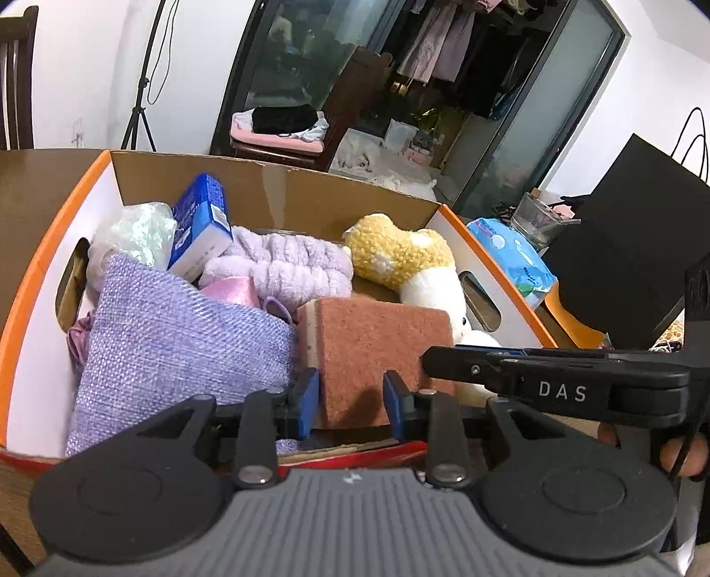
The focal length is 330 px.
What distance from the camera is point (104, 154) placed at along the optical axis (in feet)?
0.587

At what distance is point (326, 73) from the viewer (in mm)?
1467

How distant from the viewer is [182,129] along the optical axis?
4.300 feet

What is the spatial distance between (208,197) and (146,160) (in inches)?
2.74

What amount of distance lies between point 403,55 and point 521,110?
132.0cm

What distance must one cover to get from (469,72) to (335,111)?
83.12 inches

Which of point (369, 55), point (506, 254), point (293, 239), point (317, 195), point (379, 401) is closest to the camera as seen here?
point (379, 401)

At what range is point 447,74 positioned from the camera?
7.598ft

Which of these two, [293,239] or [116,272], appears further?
[293,239]

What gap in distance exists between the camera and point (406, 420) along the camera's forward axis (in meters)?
0.101

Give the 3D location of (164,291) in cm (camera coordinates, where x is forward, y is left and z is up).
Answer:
(11.1, 7.1, 0.2)

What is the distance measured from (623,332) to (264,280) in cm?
49.4

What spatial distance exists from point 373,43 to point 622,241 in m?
1.555

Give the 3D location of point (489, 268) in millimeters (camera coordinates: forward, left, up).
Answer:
(280, -122, 26)

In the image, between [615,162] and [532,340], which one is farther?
[615,162]

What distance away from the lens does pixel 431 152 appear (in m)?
3.310

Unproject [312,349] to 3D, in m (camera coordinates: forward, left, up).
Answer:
(0.162, 0.020, -0.026)

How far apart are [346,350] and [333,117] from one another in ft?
4.472

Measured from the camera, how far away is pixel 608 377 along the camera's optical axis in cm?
9.1

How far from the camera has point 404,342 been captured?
0.182m

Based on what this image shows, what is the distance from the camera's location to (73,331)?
4.80 inches

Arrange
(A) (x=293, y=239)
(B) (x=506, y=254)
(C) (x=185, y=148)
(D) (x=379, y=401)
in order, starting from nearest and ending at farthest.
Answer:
(D) (x=379, y=401)
(A) (x=293, y=239)
(B) (x=506, y=254)
(C) (x=185, y=148)

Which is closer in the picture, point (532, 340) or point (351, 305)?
point (351, 305)
